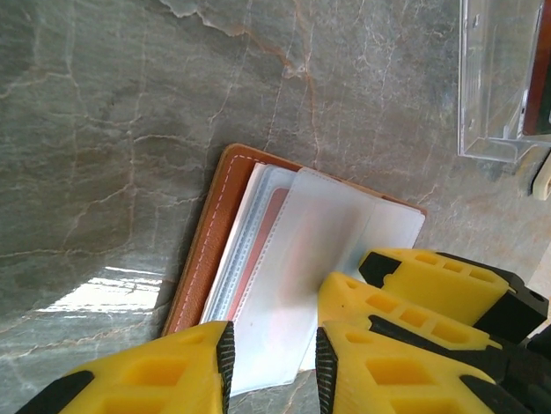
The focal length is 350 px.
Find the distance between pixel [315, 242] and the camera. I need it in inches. Maybe 5.7 inches.
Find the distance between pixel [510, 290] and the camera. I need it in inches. Maybe 5.7 inches.
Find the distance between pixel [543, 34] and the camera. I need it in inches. Maybe 6.8 inches.
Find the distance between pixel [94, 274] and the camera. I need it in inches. Maybe 3.8 inches.
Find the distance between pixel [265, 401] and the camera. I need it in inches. Maybe 7.1 inches.
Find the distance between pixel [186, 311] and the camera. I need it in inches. Maybe 4.6 inches.
